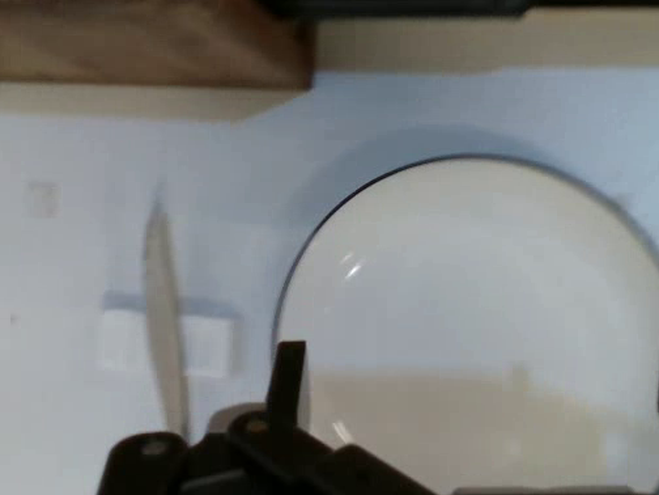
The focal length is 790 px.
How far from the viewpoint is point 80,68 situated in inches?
15.77

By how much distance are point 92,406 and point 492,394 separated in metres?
0.21

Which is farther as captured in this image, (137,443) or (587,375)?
(587,375)

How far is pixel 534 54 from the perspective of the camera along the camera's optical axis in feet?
1.24

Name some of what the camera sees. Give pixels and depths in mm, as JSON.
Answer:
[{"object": "plate", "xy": [479, 304], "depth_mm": 376}, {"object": "knife", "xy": [164, 309], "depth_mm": 421}]

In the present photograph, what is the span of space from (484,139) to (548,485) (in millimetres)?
163

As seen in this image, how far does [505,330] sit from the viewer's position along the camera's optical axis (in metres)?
0.37

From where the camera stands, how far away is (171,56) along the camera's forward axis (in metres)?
0.36

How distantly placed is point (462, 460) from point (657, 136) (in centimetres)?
17.4

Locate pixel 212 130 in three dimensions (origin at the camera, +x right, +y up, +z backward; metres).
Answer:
(-0.062, 0.063, -0.421)

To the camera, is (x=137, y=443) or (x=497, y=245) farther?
(x=497, y=245)

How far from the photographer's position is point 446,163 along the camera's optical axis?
369mm

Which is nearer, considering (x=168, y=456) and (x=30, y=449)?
(x=168, y=456)

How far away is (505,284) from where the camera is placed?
0.37 meters

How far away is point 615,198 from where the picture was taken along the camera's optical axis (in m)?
0.36

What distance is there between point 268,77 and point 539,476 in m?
0.23

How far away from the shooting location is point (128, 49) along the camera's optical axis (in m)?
0.35

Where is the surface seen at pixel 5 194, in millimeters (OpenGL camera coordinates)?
(-183, 30, -453)
